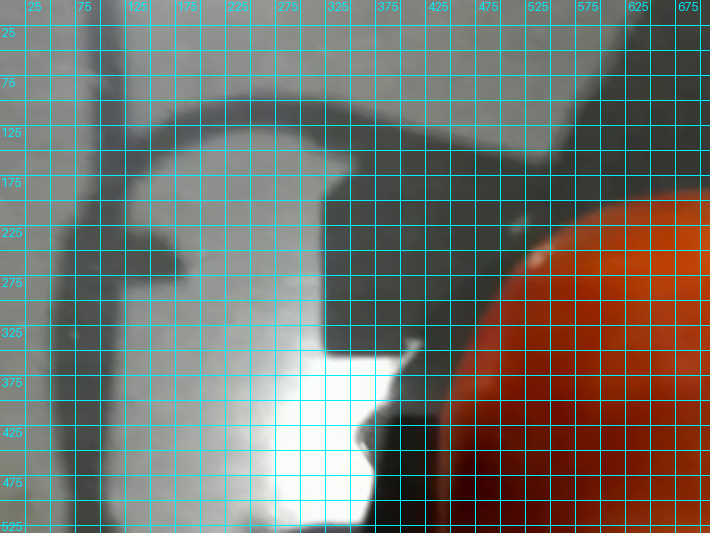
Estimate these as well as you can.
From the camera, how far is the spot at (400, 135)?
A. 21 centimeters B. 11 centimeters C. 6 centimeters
A. 21 centimeters
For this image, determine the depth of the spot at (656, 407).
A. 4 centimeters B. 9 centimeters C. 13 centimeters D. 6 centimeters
C. 13 centimeters
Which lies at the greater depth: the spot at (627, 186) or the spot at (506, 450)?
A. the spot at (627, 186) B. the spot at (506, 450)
A. the spot at (627, 186)
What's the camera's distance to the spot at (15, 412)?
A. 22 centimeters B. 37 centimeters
A. 22 centimeters
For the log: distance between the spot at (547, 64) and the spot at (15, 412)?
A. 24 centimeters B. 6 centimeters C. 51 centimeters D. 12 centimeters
D. 12 centimeters
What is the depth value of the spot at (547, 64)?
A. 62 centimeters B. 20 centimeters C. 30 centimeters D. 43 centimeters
B. 20 centimeters
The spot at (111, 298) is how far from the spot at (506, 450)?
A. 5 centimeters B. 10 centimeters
B. 10 centimeters
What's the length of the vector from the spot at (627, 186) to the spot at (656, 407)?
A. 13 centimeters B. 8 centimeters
B. 8 centimeters
